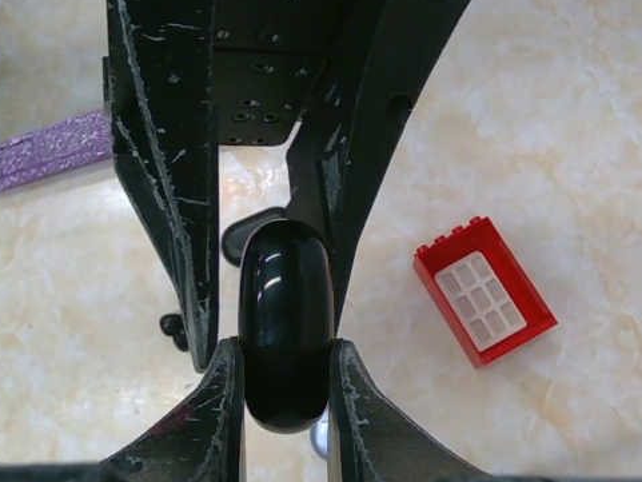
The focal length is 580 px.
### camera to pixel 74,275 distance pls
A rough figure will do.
48 cm

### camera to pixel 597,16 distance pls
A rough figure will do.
53 cm

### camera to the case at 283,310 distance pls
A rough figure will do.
13 cm

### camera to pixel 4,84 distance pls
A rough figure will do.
54 cm

